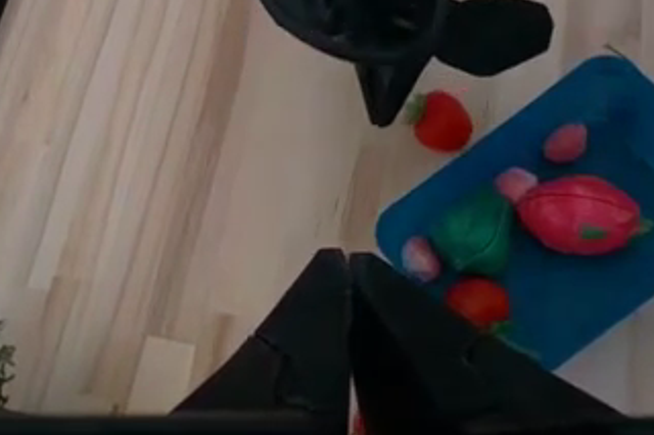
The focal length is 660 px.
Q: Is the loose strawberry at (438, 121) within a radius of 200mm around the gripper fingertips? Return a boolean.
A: False
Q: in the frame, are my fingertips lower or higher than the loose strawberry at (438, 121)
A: Lower
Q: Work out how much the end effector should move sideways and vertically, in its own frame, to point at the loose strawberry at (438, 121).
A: Right: 96mm; down: 69mm
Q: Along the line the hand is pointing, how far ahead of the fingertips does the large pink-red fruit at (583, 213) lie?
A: 263mm
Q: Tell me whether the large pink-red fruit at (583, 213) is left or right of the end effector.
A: Right
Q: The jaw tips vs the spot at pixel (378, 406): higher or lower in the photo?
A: Higher
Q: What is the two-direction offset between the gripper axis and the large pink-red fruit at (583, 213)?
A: Right: 165mm; down: 100mm
